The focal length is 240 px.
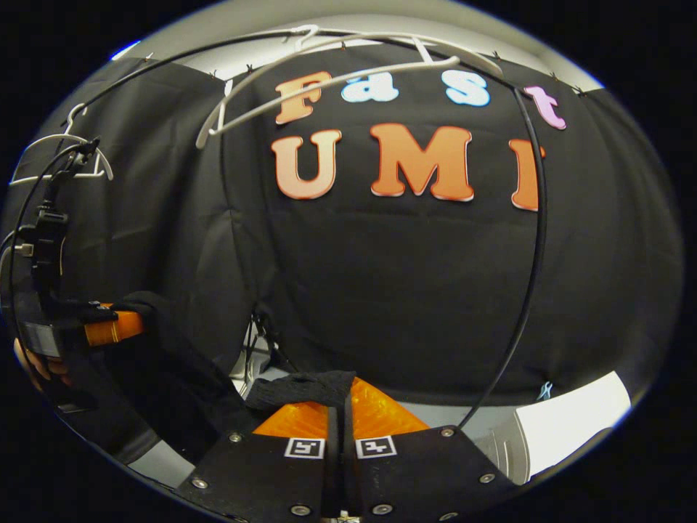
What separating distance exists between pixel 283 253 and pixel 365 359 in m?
0.620

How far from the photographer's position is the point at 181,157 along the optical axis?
77.2 cm

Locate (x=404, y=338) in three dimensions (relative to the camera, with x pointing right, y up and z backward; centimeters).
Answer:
(22.5, -33.9, -85.2)

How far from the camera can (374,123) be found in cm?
73.5

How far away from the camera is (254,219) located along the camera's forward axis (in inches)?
38.08

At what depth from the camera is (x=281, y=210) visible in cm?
91.2

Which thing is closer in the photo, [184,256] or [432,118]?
[432,118]

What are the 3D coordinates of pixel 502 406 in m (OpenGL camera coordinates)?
(0.833, -0.850, -0.787)

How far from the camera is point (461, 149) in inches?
25.76

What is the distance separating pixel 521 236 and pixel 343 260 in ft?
2.186

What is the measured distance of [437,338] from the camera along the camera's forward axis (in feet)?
2.665

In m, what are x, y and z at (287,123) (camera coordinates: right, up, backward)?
(-0.259, 0.706, -0.843)

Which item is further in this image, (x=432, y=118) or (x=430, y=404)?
(x=430, y=404)

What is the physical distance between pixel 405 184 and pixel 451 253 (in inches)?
12.06

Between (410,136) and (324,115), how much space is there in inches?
15.10

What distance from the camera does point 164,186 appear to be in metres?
0.751

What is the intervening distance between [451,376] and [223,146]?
1669mm

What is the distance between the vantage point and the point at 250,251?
0.991 metres

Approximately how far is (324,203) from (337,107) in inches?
19.51

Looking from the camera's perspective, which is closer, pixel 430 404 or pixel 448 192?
pixel 448 192

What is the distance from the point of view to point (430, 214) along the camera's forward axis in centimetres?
73.0
